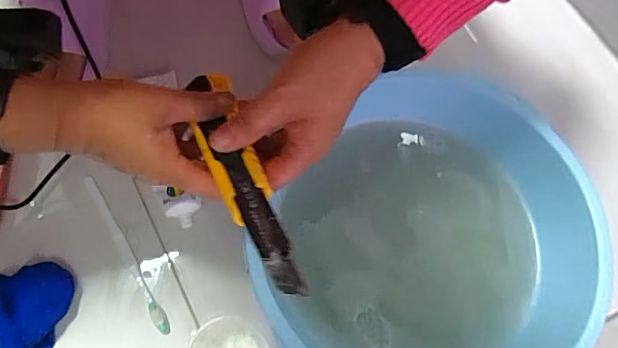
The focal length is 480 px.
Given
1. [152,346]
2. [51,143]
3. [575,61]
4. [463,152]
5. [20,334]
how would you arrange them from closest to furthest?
[51,143] < [20,334] < [152,346] < [463,152] < [575,61]

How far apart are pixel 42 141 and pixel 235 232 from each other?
238mm

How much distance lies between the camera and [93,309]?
1.489 ft

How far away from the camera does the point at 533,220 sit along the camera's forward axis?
492 millimetres

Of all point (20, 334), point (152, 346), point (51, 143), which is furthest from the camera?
point (152, 346)

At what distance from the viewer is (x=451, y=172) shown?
509 millimetres

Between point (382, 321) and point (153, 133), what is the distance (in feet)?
0.904

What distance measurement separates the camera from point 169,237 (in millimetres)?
479

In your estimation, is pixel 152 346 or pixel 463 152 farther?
pixel 463 152

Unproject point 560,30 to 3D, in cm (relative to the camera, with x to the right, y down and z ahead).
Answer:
(29.1, -16.9, 61.7)

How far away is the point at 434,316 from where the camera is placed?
45.8cm

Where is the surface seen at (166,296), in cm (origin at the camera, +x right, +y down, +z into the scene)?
(-14.4, 12.3, 46.7)

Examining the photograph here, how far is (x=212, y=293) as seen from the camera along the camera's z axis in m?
0.473

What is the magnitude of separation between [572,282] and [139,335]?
15.46 inches

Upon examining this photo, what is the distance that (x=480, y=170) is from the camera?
1.663 ft

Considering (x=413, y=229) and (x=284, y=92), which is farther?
(x=413, y=229)

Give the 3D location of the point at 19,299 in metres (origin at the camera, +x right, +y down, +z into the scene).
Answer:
(-0.270, 0.117, 0.416)

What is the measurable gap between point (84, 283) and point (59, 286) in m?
0.030

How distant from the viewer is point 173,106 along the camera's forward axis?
305mm

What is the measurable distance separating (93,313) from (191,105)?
0.269 metres

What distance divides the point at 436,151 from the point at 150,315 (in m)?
0.328

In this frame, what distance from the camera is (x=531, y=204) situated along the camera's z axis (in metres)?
0.491
